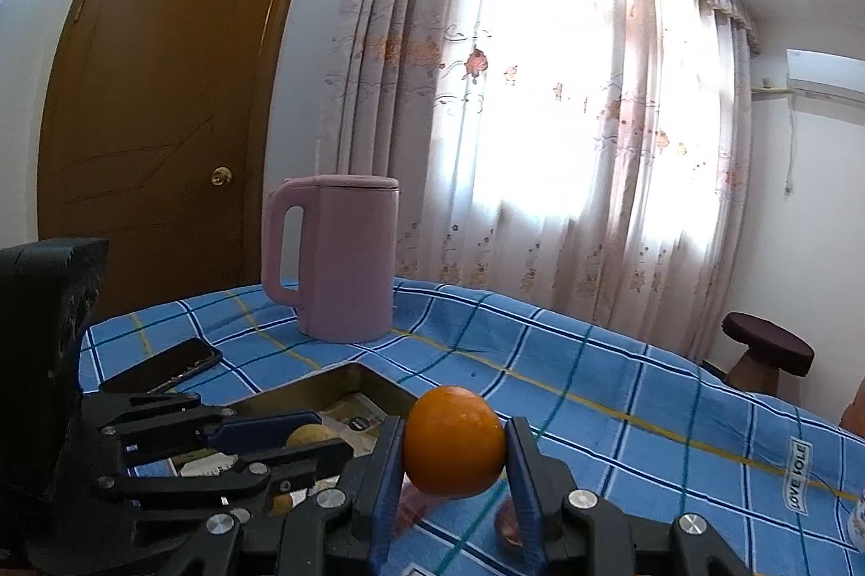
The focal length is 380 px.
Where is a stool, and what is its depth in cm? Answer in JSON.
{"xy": [772, 354], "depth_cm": 137.9}
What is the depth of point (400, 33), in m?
0.830
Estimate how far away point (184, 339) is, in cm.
39.8
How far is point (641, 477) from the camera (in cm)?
29.3
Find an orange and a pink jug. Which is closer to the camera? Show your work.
Orange: at (453, 434), depth ≈ 10.7 cm
Pink jug: at (344, 297), depth ≈ 46.7 cm
Compare the depths: 10.7 < 46.7
Closer: orange
